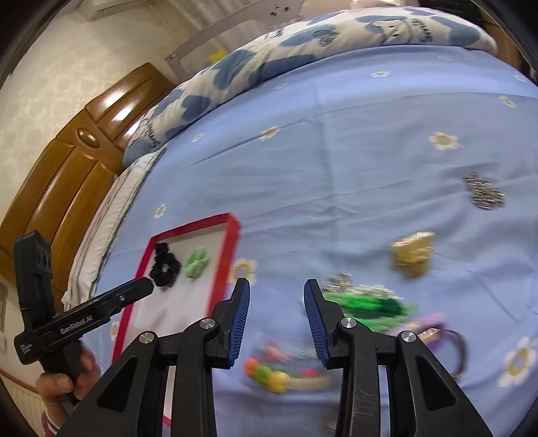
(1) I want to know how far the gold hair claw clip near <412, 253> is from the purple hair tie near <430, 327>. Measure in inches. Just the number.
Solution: 2.6
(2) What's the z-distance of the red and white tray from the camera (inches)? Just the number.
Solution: 10.3
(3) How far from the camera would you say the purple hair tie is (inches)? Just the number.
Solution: 4.0
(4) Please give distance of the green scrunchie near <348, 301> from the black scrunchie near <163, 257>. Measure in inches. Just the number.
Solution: 11.4
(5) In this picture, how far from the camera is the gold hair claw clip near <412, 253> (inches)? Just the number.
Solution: 5.7
